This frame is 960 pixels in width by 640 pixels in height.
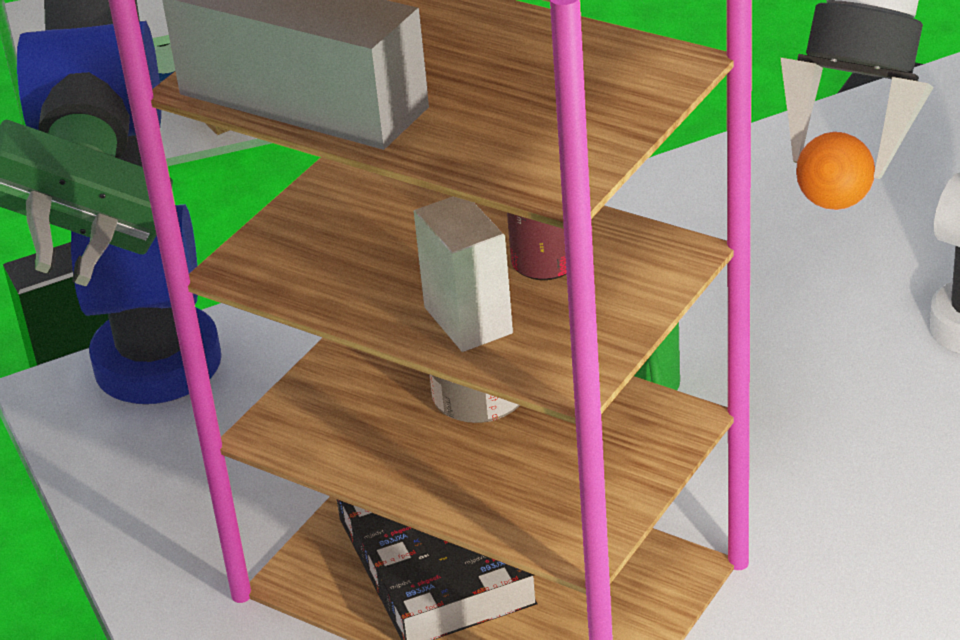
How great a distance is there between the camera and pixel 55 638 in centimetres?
289.9

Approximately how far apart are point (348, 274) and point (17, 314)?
1657mm

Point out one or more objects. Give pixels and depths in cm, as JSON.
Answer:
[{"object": "box", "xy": [463, 272], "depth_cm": 152.0}]

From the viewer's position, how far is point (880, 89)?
2429 mm

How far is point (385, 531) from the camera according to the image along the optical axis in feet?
6.092

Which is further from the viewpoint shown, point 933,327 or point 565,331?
point 933,327

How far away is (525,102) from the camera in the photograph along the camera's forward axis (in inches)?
59.37

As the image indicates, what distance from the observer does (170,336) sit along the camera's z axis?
207.2 centimetres

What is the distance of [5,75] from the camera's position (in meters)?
4.087

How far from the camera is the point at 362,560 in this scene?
1873 mm

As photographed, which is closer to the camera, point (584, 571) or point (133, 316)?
point (584, 571)

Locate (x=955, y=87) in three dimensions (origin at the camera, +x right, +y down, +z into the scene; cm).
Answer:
(53.9, -26.3, 242.1)

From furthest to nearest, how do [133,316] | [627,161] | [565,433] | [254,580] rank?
[133,316] > [254,580] > [565,433] > [627,161]

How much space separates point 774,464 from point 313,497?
0.423 meters

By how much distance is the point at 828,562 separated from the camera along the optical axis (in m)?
1.846

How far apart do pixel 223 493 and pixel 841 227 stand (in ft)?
2.554

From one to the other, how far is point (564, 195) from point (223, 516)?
56.4 cm

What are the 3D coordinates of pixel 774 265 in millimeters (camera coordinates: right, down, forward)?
(301, -56, 2184)
